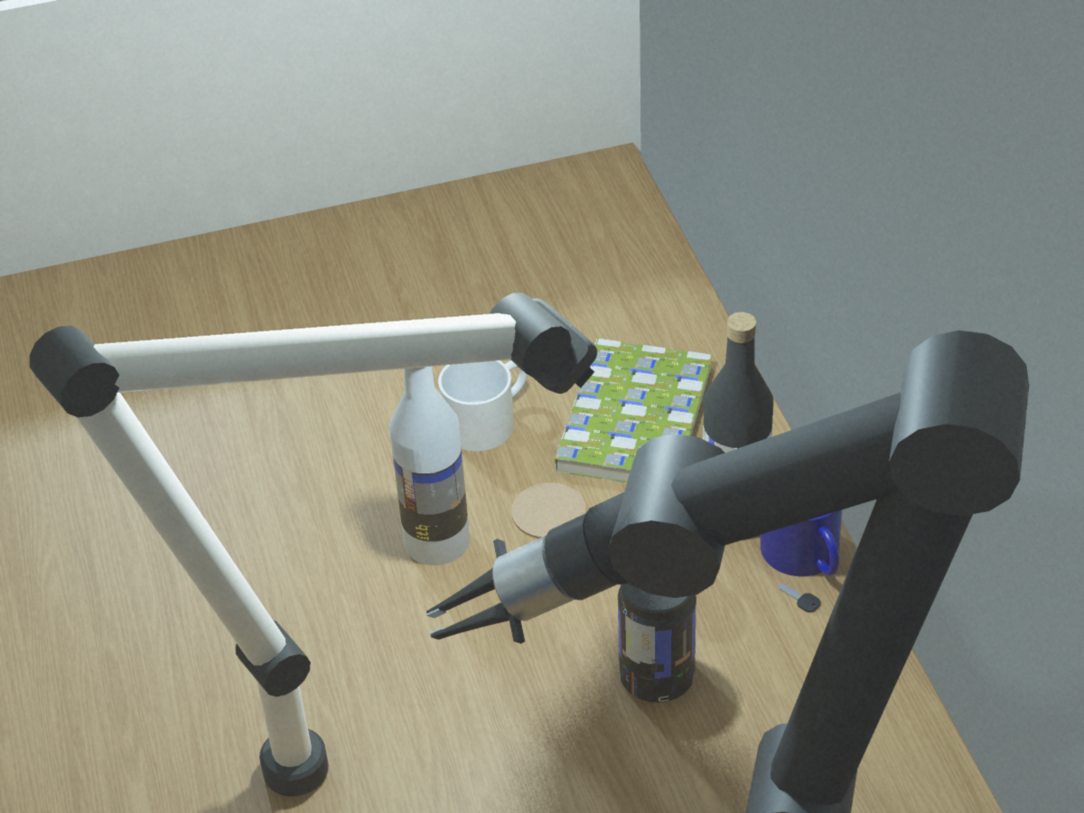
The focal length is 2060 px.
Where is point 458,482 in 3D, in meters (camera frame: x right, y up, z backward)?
(-0.092, -0.084, -2.274)

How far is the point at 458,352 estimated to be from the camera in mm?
1741

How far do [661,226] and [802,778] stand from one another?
3.503 feet

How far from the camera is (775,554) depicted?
229.9 cm

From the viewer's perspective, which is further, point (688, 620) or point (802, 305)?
point (802, 305)

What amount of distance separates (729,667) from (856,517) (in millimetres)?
1079

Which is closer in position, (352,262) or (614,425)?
(614,425)

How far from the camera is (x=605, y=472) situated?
7.946 ft

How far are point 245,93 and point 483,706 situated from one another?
918 millimetres

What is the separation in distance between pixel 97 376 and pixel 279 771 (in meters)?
0.620

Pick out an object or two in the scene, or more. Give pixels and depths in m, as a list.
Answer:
- book (630, 406): 2.481 m
- jar (656, 644): 2.114 m

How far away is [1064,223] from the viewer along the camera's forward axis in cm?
374.9

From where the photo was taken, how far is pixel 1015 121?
3976mm

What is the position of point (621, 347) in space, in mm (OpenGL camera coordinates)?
(98, 73, -2558)

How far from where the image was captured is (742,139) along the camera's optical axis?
396.9 cm

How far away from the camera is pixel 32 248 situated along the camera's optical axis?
107.30 inches

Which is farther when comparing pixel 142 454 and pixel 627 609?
pixel 627 609

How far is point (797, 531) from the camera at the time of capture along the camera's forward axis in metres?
2.256
